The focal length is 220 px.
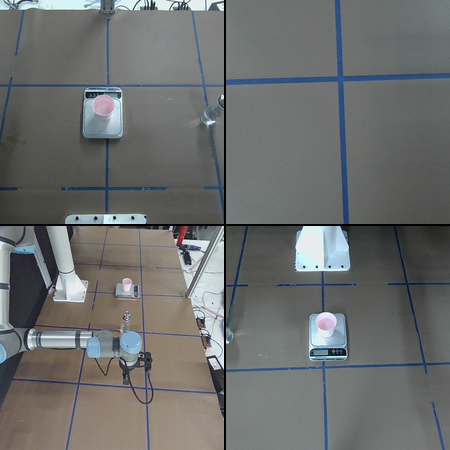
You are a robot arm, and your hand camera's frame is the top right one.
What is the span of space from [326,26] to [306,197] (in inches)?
12.24

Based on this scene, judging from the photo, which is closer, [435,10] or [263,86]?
[263,86]

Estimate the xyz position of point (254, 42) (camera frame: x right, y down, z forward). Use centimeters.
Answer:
(-15.1, -12.5, 38.9)

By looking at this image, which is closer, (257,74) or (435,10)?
(257,74)

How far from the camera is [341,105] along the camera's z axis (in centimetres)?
39.6

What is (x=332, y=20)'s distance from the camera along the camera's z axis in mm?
401

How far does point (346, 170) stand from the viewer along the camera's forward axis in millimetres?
392

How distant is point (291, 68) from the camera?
1.286 ft

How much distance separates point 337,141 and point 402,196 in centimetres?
15.5

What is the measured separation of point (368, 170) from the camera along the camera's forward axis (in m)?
0.395

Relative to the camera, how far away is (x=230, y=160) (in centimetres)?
37.8

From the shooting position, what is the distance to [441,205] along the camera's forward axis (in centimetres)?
40.2

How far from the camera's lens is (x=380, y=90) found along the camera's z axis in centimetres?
40.2

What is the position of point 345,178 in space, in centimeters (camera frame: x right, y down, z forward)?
(1.4, 11.9, 39.2)

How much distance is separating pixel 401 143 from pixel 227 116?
1.039ft

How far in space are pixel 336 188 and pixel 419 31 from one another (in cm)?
32.6

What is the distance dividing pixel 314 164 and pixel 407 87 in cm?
21.9

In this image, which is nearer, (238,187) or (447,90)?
(238,187)

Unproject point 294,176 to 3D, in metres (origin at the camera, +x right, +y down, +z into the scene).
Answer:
(-0.078, 0.114, 0.385)

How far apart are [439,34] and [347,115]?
9.04 inches

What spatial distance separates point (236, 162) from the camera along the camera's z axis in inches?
14.92
